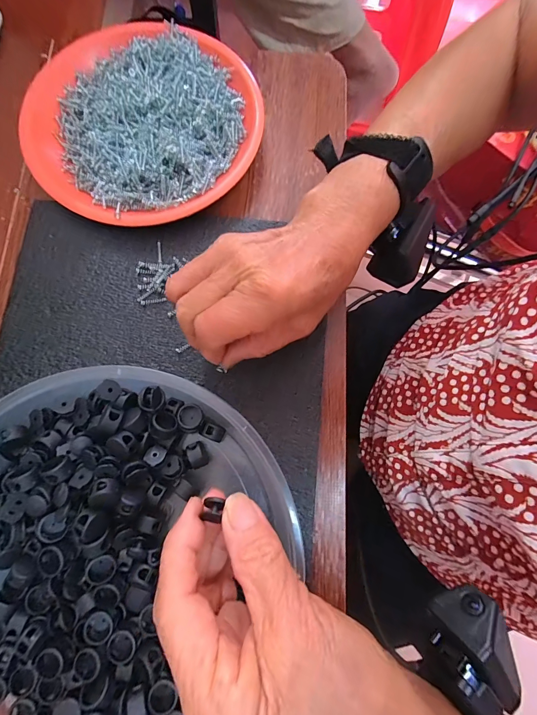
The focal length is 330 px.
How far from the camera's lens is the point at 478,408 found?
9.20 inches

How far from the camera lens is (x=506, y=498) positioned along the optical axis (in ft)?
0.68

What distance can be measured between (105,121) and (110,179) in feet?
0.18

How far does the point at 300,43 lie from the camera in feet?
1.84

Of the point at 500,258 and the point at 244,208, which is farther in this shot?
the point at 500,258

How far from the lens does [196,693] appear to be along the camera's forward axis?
0.11 meters

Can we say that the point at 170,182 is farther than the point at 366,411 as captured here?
No

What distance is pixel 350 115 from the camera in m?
0.72

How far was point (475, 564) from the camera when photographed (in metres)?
0.26

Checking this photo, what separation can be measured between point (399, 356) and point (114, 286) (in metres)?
0.27

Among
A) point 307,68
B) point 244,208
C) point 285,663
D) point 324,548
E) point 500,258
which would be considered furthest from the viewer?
point 500,258

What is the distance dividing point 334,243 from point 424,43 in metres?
0.82

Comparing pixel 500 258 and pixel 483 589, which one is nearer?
pixel 483 589

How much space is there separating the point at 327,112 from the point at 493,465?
0.33 m

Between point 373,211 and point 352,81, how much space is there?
0.64 metres

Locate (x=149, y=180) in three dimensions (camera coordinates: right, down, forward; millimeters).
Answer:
(-97, -144, 265)

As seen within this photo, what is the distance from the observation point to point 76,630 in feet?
0.66

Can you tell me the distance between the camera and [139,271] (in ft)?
0.85

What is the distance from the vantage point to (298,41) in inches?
22.03

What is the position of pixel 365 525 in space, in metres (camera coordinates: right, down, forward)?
(0.134, 0.231, 0.447)

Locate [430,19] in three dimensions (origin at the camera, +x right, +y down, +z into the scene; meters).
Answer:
(0.314, -0.654, 0.631)

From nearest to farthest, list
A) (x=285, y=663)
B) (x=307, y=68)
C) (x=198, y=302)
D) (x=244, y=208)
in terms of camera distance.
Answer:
(x=285, y=663) < (x=198, y=302) < (x=244, y=208) < (x=307, y=68)

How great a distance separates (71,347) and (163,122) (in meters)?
0.20
